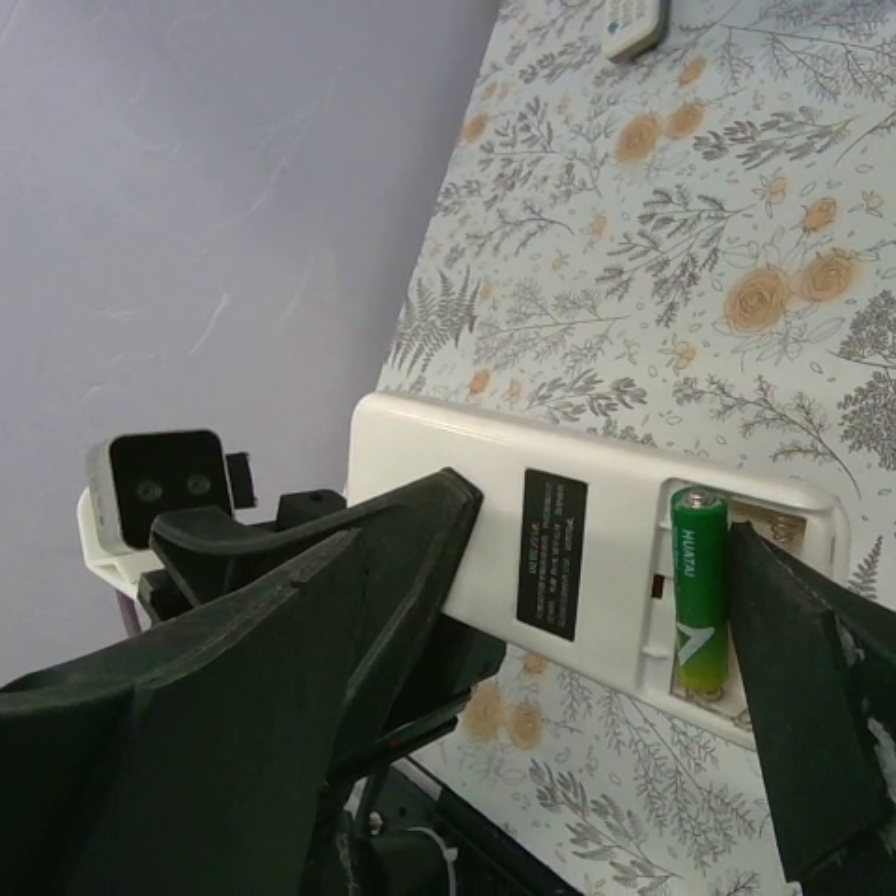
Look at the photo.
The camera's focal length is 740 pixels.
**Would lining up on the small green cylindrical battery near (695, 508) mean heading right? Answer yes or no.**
yes

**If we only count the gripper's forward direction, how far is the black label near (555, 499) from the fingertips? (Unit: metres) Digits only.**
0.015

